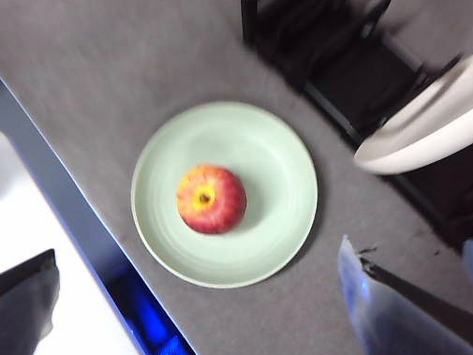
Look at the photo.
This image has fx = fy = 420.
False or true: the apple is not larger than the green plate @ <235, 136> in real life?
true
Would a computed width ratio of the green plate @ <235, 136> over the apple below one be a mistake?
yes
